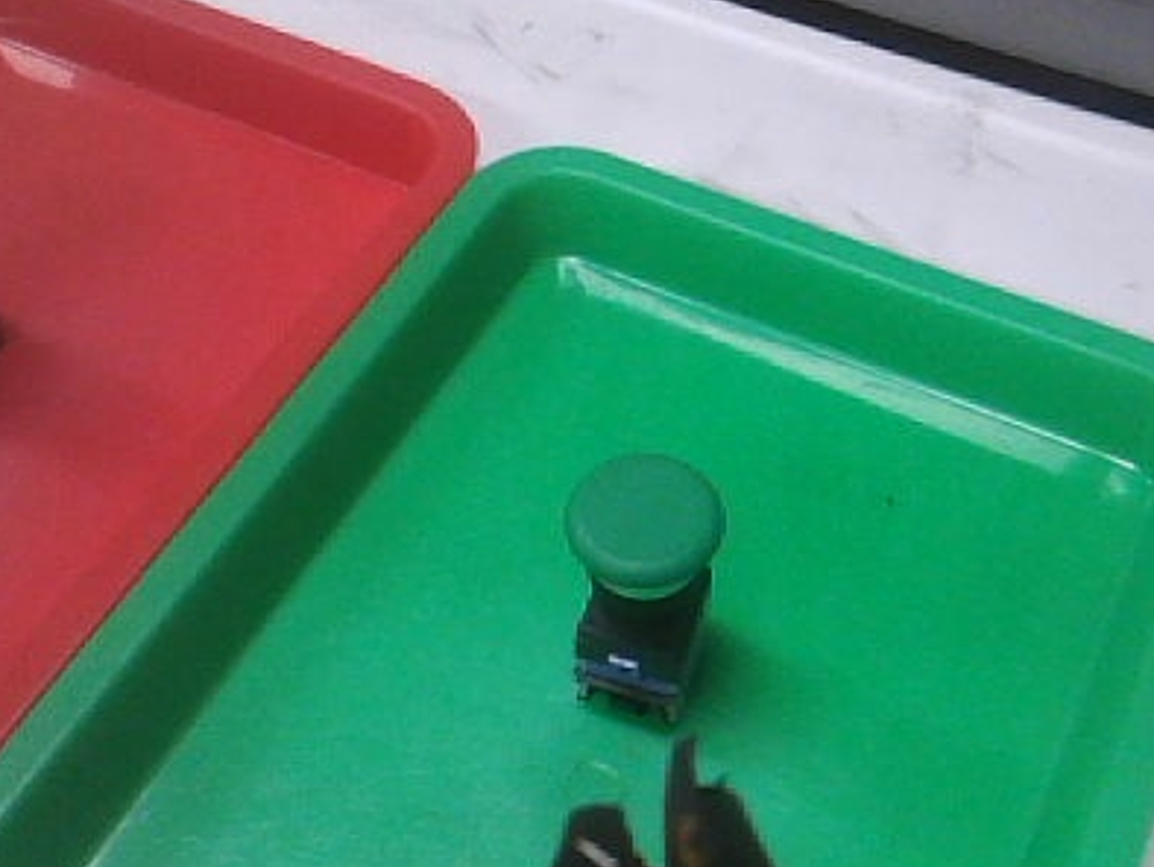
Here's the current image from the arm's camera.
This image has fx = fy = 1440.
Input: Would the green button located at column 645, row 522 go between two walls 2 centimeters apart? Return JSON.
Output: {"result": false}
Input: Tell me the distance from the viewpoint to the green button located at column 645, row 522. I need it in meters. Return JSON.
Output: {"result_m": 0.340}
